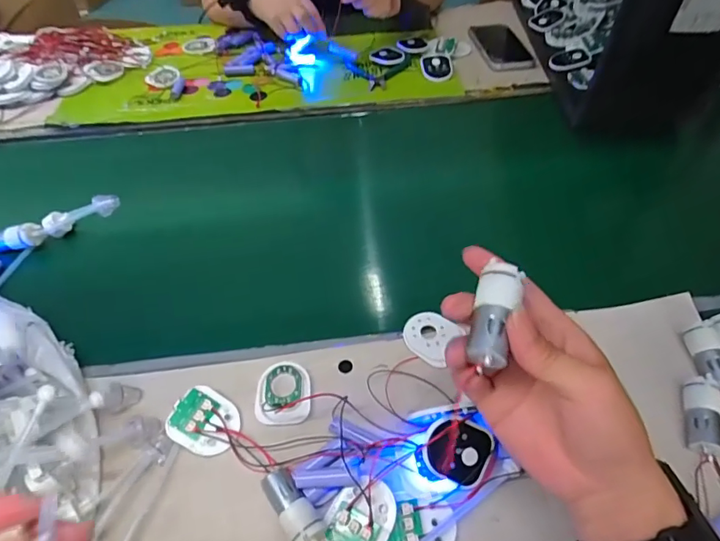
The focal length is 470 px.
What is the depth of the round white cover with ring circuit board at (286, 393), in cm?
42.4
